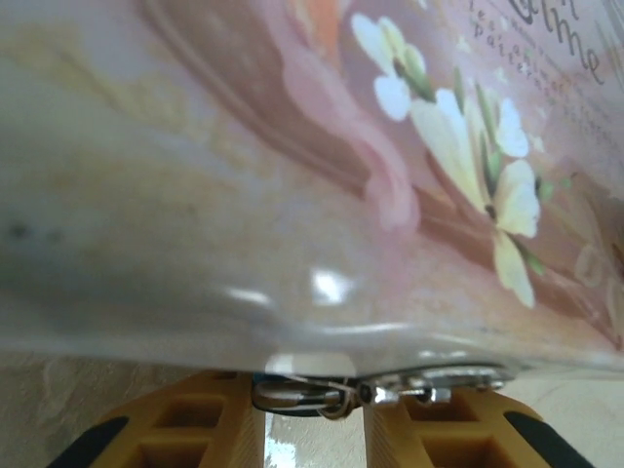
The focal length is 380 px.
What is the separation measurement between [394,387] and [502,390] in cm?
16.0

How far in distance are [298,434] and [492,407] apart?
0.231 ft

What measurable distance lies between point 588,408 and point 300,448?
0.22 meters

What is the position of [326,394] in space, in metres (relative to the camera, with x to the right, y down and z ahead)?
(0.003, 0.029, 0.068)

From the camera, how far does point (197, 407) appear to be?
7.2 cm

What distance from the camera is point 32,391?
0.270 ft

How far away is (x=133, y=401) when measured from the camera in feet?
0.23

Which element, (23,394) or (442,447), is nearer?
(442,447)

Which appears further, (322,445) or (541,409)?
(541,409)

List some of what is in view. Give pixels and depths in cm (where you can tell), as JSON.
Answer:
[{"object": "thin silvery metal shackle", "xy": [310, 396], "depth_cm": 6.7}, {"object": "pink illustrated rectangular tin", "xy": [292, 146]}]

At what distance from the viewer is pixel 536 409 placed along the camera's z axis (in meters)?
0.20

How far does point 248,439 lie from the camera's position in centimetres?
6.7

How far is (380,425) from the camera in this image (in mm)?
64

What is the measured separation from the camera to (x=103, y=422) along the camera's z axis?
62 millimetres

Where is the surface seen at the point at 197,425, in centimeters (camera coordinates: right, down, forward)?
(-2.1, 3.7, 7.3)

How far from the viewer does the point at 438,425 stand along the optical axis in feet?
0.20

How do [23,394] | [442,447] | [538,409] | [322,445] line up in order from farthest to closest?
[538,409], [322,445], [23,394], [442,447]
